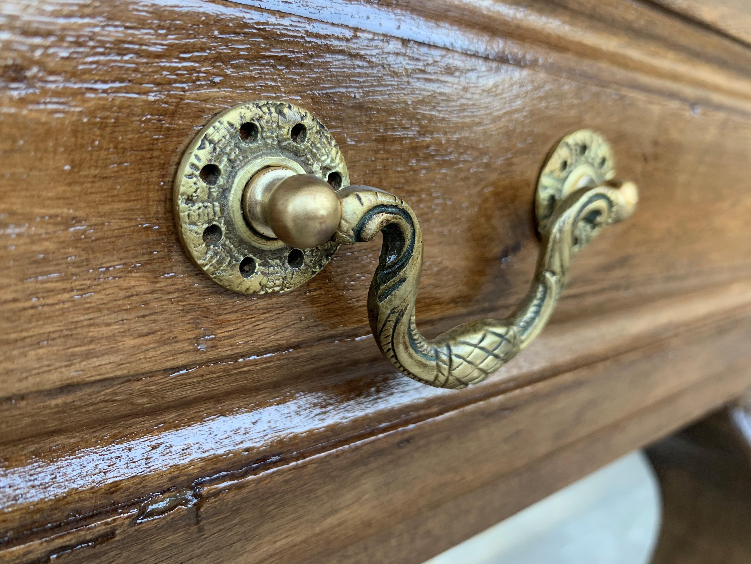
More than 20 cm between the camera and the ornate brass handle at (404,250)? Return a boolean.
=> false
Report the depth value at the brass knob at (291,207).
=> 12.3 cm
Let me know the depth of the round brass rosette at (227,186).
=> 13.7 cm
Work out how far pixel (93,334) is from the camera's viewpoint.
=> 13.2 cm
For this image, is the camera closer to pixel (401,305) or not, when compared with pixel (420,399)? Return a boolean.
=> true
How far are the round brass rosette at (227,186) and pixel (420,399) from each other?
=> 7.4 cm
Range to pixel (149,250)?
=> 13.4 cm
